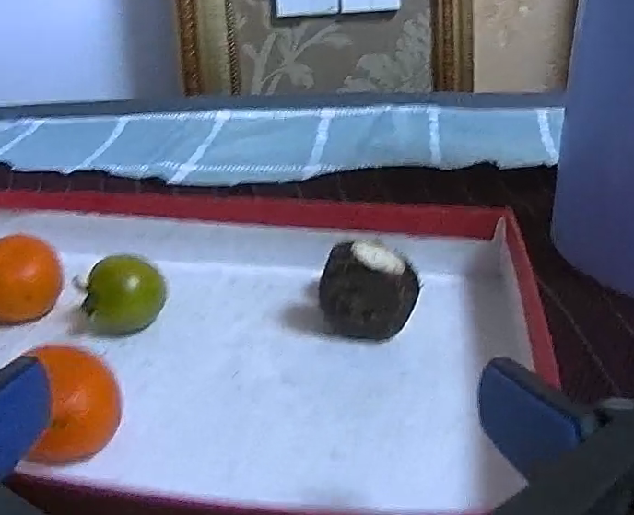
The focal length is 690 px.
Compute the depth of the surface at x=278, y=261 in camera coordinates. Give it in metres. Round it. Number only.
0.34
Relative to the camera, is the surface at x=217, y=184 nearer than the surface at x=254, y=53? Answer yes or no.
Yes
The surface at x=185, y=457 is how far from the camera? Give it in metres. Round it. Number only.
0.22
distance camera the surface at x=33, y=491
Give it in metres. Round it. Number only.
0.17
I want to know how far the surface at x=630, y=327 is from the camera. Give it in metres. Round it. Number only.
0.29
From the camera, how far is the surface at x=138, y=338? Give it in metres. Round it. Number only.
0.29
Kindly provide the distance between the surface at x=254, y=53 and the surface at x=138, y=338. Give it in metres. Round it. Number only.
0.67
